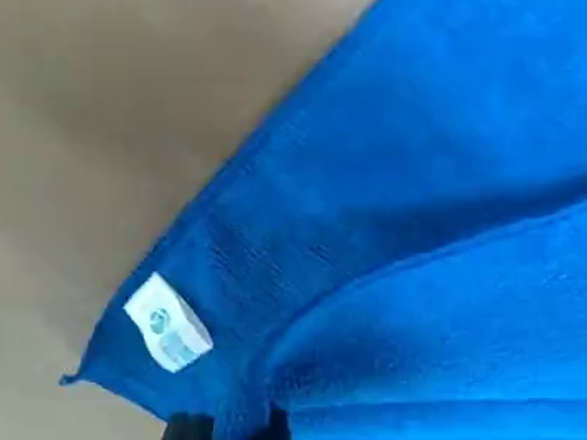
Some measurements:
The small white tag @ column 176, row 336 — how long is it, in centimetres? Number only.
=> 3.4
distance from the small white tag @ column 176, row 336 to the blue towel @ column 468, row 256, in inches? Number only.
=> 4.3
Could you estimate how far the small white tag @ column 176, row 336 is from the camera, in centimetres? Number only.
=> 22.1
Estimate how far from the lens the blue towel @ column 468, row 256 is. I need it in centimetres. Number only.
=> 19.6
